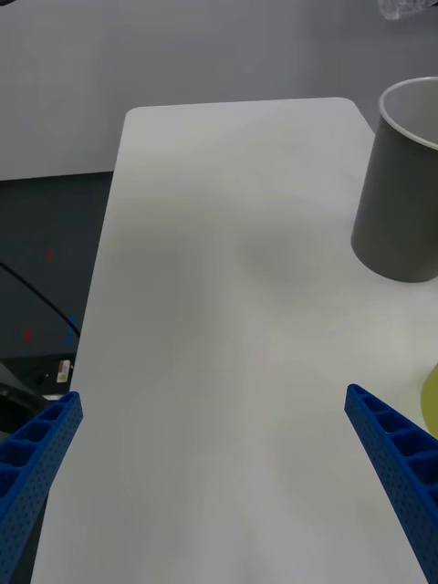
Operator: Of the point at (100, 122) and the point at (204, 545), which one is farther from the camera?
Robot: The point at (100, 122) sits farther back.
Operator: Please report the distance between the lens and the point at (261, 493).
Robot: About 36.3 cm.
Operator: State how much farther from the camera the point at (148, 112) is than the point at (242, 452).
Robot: My estimate is 47.5 cm.
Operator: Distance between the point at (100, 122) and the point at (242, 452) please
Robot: Best guess: 178.0 cm.
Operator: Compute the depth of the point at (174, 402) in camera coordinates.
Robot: About 41.7 cm from the camera.
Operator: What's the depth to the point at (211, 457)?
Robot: It's 38.2 cm away.
